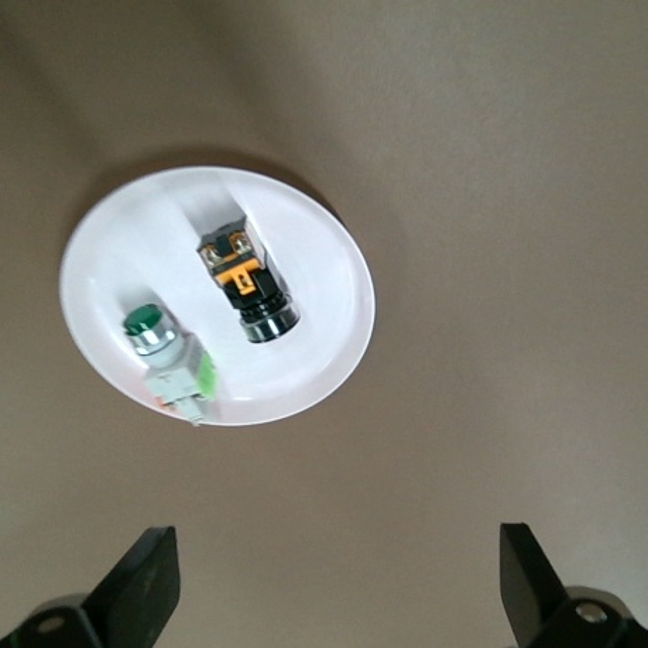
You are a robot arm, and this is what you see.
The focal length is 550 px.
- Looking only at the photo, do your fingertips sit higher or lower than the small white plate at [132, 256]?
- lower
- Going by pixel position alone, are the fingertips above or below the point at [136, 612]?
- above
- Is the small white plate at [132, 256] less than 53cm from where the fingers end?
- yep
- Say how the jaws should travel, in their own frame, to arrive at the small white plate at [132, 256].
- left 12.9cm, up 8.7cm, forward 16.5cm
